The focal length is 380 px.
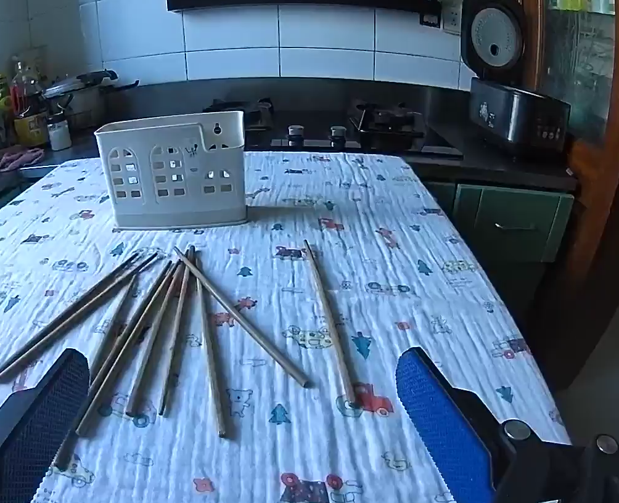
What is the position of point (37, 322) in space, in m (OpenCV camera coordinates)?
(-0.277, 0.077, 0.316)

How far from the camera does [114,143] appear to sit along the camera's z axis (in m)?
0.426

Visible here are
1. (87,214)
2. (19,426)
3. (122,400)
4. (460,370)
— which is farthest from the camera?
(87,214)

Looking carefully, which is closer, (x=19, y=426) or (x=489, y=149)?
(x=19, y=426)

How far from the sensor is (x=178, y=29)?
43.52 inches

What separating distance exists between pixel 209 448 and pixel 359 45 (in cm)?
128.9

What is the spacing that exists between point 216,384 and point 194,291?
0.429 ft

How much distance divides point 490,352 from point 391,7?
115.3 centimetres

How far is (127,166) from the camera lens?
0.446 m

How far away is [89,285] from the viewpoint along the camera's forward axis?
0.378 metres

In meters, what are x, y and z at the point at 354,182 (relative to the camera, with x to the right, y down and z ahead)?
(0.080, -0.119, 0.660)

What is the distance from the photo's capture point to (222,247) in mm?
461

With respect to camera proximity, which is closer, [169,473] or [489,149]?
[169,473]

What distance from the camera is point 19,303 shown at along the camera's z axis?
33.6cm

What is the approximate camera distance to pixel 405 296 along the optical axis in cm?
39.4

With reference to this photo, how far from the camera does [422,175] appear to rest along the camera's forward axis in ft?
2.813

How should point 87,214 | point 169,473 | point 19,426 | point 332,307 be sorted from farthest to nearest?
point 87,214
point 332,307
point 169,473
point 19,426

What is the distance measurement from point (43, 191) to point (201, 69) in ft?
2.612

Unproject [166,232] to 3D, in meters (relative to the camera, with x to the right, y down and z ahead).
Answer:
(-0.192, -0.026, 0.487)

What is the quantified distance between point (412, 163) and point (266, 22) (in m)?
0.731

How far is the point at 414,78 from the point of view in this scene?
123.7 cm

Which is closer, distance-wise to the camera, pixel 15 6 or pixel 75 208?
pixel 75 208

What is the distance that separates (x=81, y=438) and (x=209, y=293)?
198 mm
